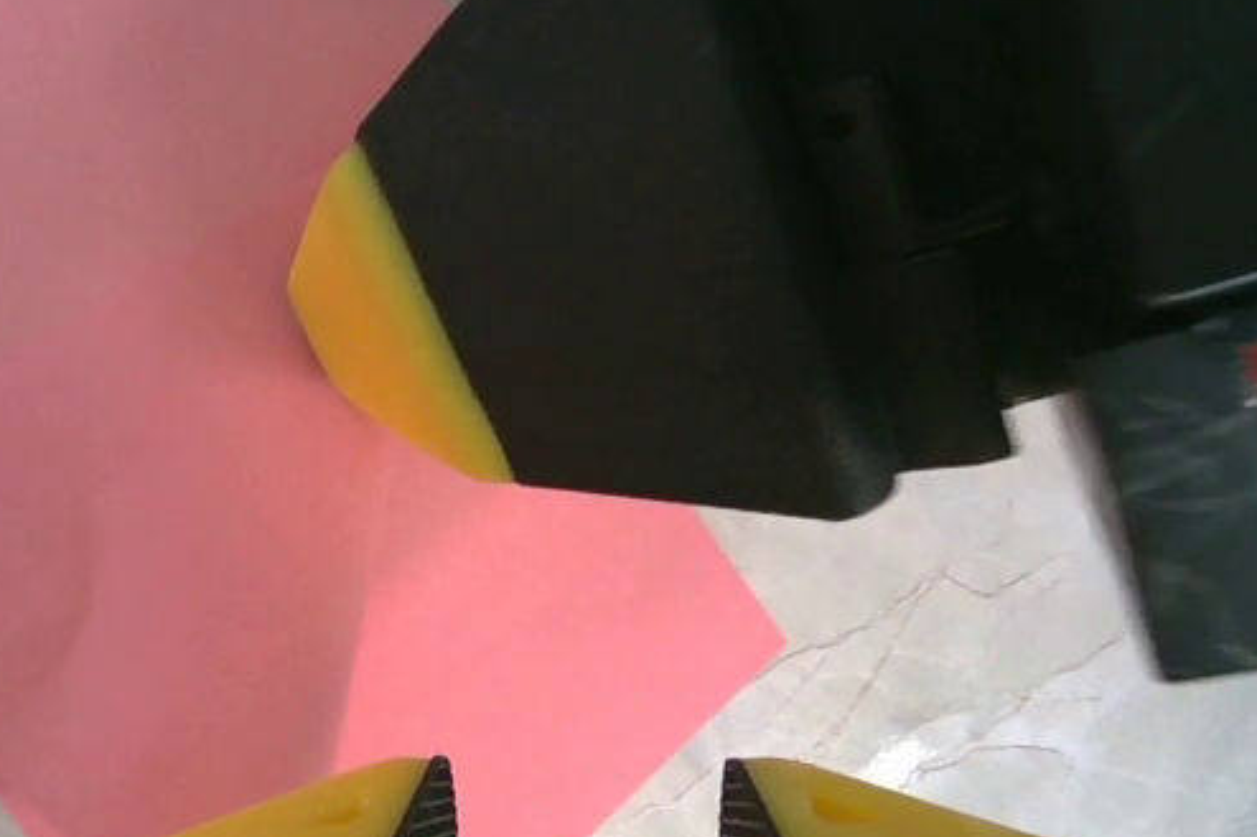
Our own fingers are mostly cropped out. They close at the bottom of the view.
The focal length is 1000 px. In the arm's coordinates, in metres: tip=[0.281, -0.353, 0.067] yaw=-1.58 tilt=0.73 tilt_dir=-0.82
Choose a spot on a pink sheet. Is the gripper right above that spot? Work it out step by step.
Pink sheet: at (87, 52)
Where the gripper would land: (391, 704)
Offset right in the picture: about -0.038 m
Offset up in the picture: about 0.079 m
Picture right, in the arm's axes = (cos(yaw), sin(yaw)) = (cos(-1.58), sin(-1.58)) = (-0.009, -1.000)
Picture up, in the arm's axes = (-sin(yaw), cos(yaw)) = (1.000, -0.009)
Move = offset right * picture right + offset up * picture up = -0.038 * (-0.009, -1.000) + 0.079 * (1.000, -0.009) = (0.079, 0.037) m
New position = tip + move = (0.281, -0.353) + (0.079, 0.037) = (0.360, -0.316) m
Distance to move = sqrt(0.079^2 + 0.037^2) = 0.087 m
Lined up (within 0.02 m)? 0.087 >= 0.02, so no
